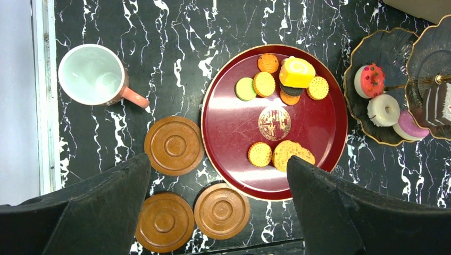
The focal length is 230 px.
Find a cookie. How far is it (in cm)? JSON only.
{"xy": [268, 61], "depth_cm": 44.9}
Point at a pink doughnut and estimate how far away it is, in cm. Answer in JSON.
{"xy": [406, 128], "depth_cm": 47.1}
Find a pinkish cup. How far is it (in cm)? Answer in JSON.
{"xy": [93, 76], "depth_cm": 37.1}
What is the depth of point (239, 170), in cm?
44.9
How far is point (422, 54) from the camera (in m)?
0.370
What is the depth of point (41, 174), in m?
0.410
